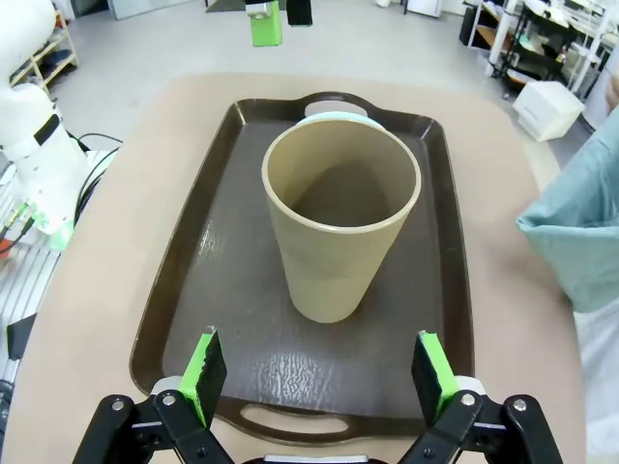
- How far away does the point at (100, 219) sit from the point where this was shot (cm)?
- Looks like 36.9 centimeters.
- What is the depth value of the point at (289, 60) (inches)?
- Around 87.8 inches.
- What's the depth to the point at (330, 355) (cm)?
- Depth: 28.4 centimeters.
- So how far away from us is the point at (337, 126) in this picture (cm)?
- Approximately 20.8 centimeters.
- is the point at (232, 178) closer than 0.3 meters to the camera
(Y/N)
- N
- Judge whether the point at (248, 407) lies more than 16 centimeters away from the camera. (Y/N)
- Y
